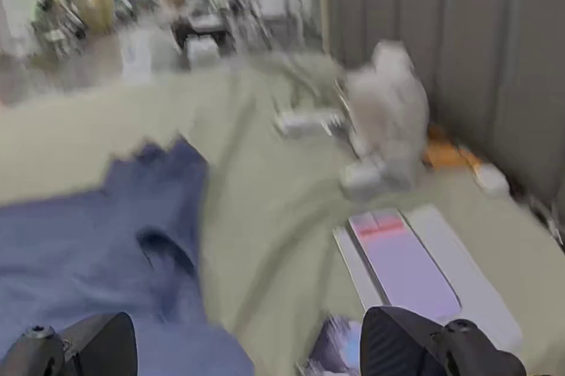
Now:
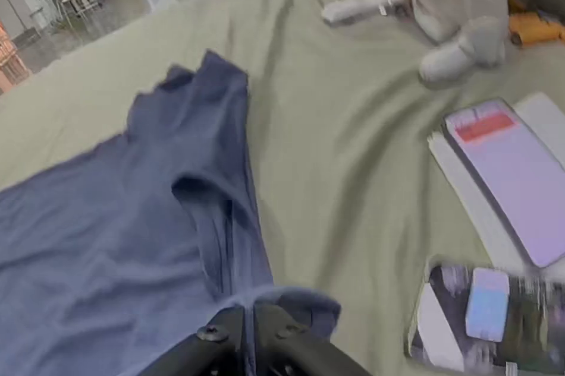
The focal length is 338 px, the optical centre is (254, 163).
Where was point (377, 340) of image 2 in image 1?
[273, 365]
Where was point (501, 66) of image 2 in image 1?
[407, 183]
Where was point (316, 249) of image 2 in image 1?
[240, 297]
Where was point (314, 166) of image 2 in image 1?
[247, 240]
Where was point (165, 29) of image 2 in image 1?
[142, 102]
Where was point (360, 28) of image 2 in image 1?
[305, 142]
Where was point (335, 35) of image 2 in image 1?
[283, 144]
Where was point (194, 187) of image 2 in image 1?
[154, 240]
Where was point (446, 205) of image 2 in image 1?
[339, 279]
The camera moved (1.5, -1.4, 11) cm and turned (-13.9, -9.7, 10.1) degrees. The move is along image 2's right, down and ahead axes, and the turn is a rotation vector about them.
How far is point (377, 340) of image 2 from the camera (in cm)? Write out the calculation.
Same point in image 1: (273, 365)
Lens distortion: too large to triangulate
Depth ≈ 18.8 cm
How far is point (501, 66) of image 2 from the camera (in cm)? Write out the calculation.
Same point in image 1: (407, 183)
Lens distortion: too large to triangulate
Depth ≈ 32.5 cm
